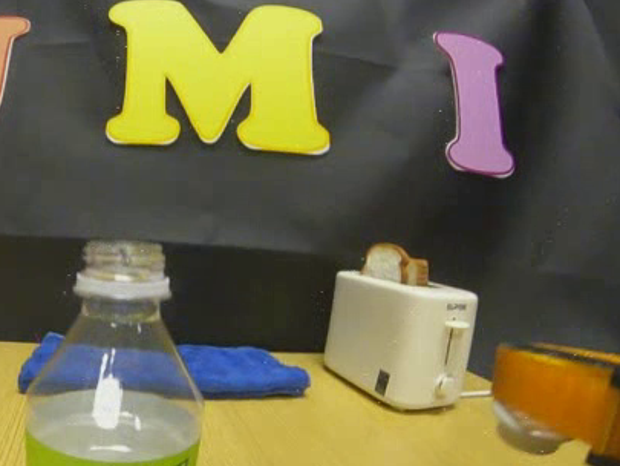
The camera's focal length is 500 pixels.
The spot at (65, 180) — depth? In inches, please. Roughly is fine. 25 in
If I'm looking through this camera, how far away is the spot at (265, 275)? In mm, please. 736 mm
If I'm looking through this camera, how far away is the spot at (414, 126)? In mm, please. 847 mm
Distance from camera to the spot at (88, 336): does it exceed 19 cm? no
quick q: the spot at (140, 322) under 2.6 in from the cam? no
